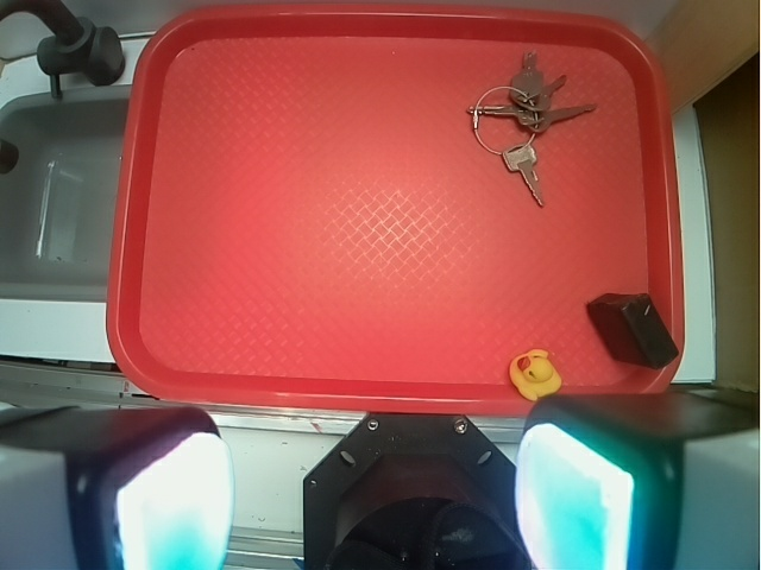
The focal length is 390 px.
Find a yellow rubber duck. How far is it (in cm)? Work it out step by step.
Location: (534, 373)
Opposite edges: (514, 385), (552, 366)
Size in the image = sqrt((552 - 514)^2 + (385 - 366)^2) = 42 px
Real size ≈ 2.9 cm
Depth = focal length * real size / size in the image = 390 * 2.9 / 42 = 26.9 cm
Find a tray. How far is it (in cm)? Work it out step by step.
Location: (126, 201)
Opposite edges: (118, 201), (678, 216)
Size in the image = sqrt((678 - 118)^2 + (216 - 201)^2) = 560 px
Real size ≈ 41.5 cm
Depth = focal length * real size / size in the image = 390 * 41.5 / 560 = 28.9 cm
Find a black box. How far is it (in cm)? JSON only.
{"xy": [630, 327], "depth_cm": 24.0}
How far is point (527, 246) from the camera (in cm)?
28.9
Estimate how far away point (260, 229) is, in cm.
29.4
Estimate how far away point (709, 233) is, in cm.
28.9
